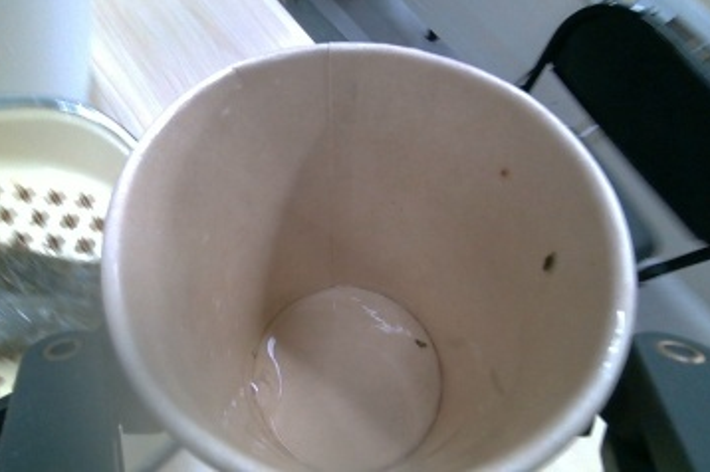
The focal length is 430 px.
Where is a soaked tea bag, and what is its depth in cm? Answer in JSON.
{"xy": [10, 296], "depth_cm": 14.1}
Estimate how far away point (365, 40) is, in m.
1.77
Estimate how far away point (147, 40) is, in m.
0.39
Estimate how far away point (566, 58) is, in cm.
76.3
